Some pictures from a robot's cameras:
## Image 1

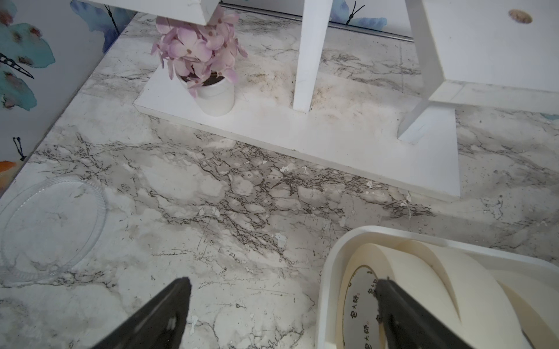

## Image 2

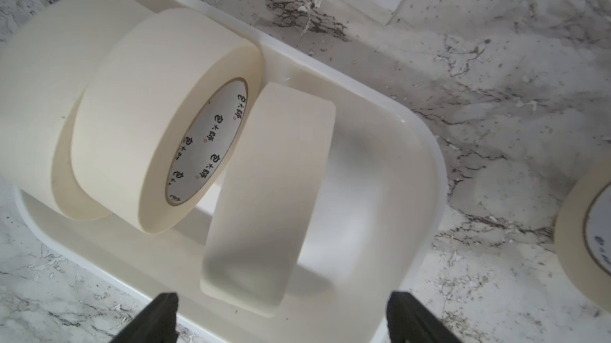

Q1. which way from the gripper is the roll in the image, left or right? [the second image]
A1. Left.

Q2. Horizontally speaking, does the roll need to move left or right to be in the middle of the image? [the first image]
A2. Left.

